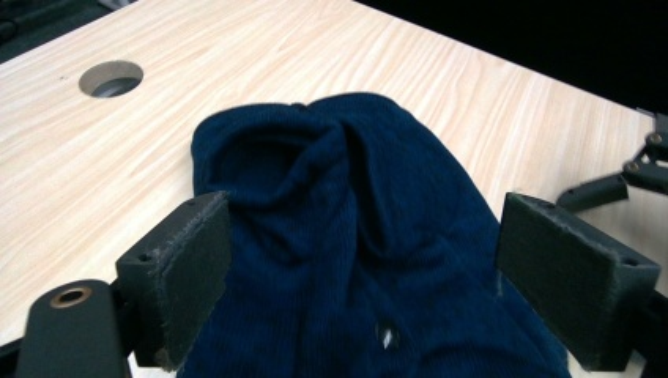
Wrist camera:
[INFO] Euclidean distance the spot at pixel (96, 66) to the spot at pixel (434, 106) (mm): 295
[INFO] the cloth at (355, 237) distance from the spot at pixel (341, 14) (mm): 282
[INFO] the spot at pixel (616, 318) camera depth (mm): 63
